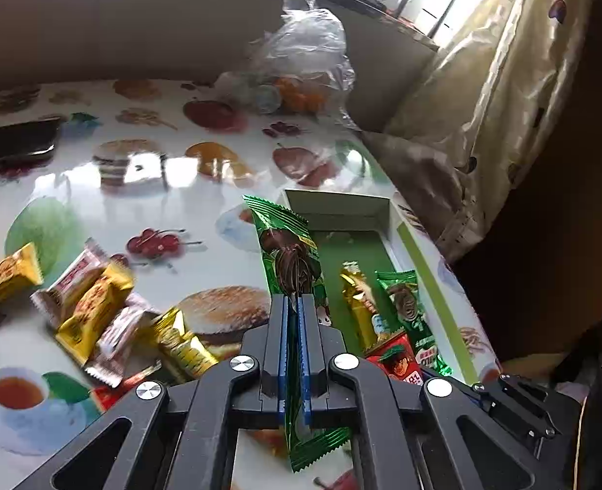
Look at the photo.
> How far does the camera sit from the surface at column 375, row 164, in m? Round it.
0.48
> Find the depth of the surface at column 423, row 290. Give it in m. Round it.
0.31
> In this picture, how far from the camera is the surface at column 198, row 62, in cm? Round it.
44
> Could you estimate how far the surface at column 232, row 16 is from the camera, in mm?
395
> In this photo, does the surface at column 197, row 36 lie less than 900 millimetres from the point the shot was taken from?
yes
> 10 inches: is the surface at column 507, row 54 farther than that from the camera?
yes
